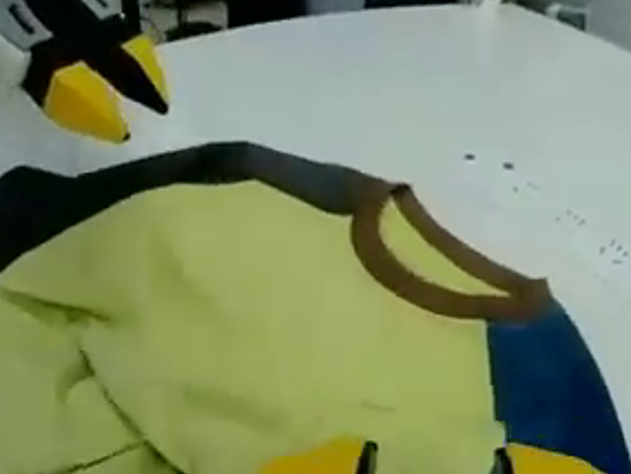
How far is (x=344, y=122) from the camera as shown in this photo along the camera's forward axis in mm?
418

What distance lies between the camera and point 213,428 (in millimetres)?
158

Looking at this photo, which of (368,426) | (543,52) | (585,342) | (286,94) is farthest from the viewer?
(543,52)

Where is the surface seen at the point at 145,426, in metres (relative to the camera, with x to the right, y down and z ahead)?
(-0.069, 0.072, 0.165)

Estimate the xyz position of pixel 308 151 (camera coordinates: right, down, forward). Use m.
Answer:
(-0.006, -0.069, 0.379)

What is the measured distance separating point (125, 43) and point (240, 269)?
0.480 ft

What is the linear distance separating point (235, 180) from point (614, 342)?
10.24 inches

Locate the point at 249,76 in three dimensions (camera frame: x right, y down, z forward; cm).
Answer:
(-8.2, -18.1, 51.4)

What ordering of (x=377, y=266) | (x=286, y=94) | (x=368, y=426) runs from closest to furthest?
(x=368, y=426)
(x=377, y=266)
(x=286, y=94)

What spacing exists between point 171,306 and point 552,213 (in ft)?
0.87

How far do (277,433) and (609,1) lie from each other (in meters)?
2.46

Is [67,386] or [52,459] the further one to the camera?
[67,386]

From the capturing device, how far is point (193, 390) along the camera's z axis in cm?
17.0

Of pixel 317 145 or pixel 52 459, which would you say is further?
pixel 317 145

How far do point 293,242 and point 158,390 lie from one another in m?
0.14

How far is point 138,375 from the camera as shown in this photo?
0.601ft

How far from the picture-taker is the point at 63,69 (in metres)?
0.20

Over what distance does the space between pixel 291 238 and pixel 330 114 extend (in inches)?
7.31

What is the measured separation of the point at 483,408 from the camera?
0.20m

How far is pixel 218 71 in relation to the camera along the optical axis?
53.2cm

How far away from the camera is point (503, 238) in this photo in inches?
11.50

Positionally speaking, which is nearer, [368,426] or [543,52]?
[368,426]

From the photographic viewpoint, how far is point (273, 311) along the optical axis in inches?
9.76
